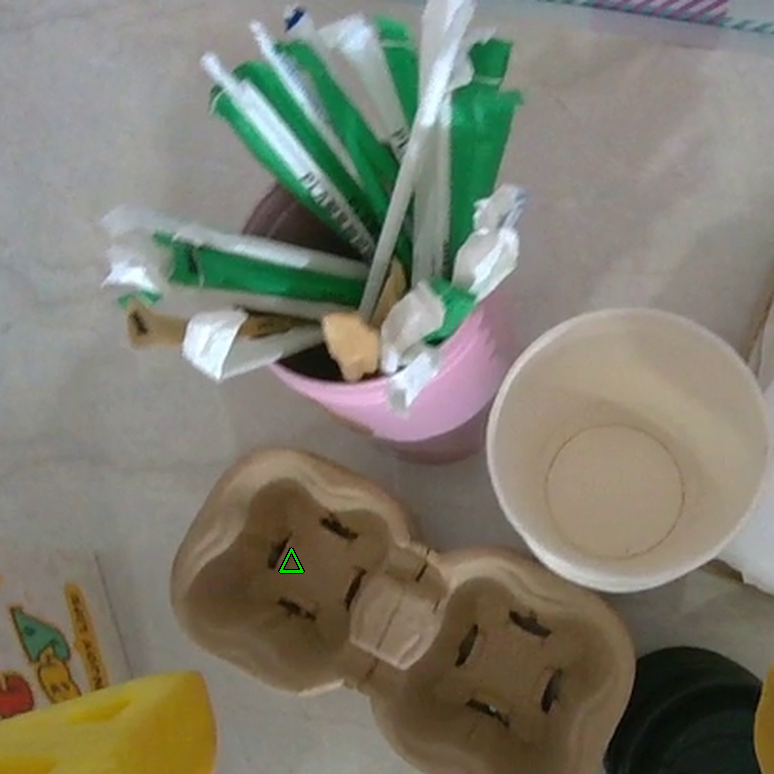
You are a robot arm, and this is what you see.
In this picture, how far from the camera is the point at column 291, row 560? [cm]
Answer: 39.1 centimetres, roughly.
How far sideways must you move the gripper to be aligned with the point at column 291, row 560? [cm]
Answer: Around 9.7 centimetres to the left.
